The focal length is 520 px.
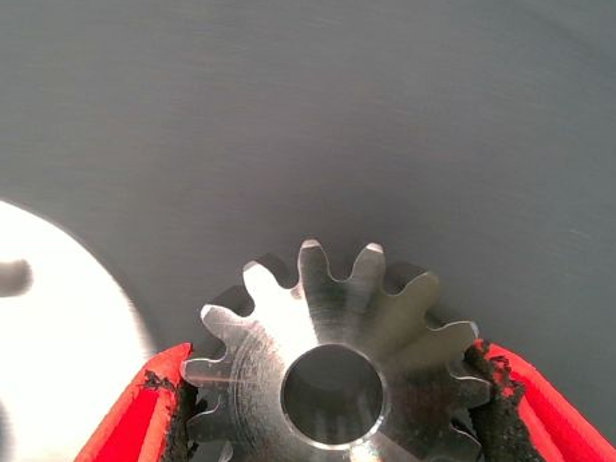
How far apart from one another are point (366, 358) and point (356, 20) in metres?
0.106

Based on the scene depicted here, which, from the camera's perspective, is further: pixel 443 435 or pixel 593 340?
pixel 593 340

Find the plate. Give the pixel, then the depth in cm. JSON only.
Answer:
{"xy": [52, 314], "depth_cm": 14.2}

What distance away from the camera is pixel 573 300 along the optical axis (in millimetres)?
160

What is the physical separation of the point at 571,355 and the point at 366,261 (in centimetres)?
11.2

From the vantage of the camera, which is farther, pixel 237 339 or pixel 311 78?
pixel 311 78

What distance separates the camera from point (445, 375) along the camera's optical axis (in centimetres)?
8.0

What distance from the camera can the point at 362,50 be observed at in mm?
150

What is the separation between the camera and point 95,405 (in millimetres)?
145

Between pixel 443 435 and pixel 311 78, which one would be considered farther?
pixel 311 78

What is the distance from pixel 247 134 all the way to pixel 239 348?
8.4cm

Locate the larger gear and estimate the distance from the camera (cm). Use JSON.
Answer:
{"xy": [393, 330], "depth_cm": 8.0}

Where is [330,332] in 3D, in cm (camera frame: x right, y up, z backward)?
(0.3, -1.6, -8.0)

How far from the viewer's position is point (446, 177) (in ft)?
0.510

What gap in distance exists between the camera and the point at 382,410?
3.16 inches

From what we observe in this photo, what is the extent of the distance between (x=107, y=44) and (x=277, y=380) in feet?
0.366

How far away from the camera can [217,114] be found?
0.484 feet

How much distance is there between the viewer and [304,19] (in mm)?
147

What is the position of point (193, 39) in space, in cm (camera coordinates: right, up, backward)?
(-3.3, 5.5, -14.5)
